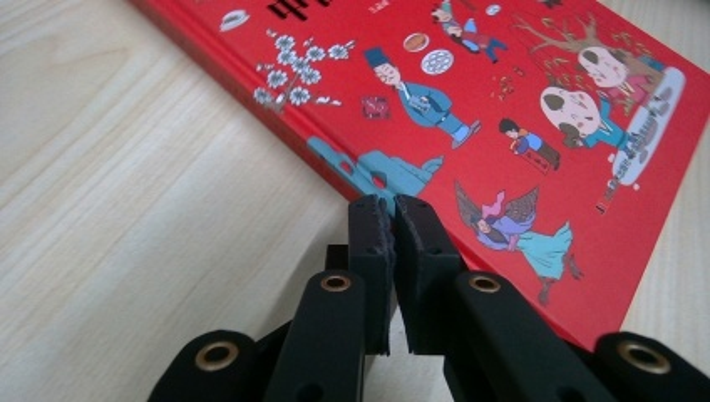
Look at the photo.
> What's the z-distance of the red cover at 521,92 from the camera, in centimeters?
roughly 14 cm
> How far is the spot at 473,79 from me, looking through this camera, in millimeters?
roughly 137 mm
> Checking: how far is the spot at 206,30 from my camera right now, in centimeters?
roughly 13 cm
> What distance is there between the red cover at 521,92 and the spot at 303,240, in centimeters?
roughly 10 cm
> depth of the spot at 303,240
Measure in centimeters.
roughly 11 cm
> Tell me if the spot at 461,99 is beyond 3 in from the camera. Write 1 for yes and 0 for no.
1
